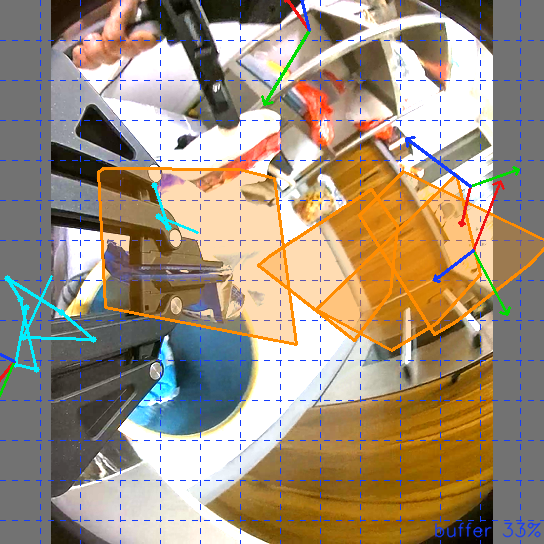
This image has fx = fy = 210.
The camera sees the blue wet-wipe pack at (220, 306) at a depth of 136 millimetres.
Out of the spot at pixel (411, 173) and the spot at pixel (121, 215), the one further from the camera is the spot at pixel (411, 173).
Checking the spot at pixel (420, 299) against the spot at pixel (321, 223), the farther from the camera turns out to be the spot at pixel (321, 223).
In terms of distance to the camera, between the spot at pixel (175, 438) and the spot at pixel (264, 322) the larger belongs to the spot at pixel (264, 322).
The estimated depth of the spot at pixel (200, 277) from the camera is 99 millimetres.
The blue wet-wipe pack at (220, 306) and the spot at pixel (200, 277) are 42 millimetres apart.
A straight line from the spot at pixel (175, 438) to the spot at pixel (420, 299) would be 1188 millimetres long.
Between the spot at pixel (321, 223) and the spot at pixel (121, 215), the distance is 1574 millimetres.
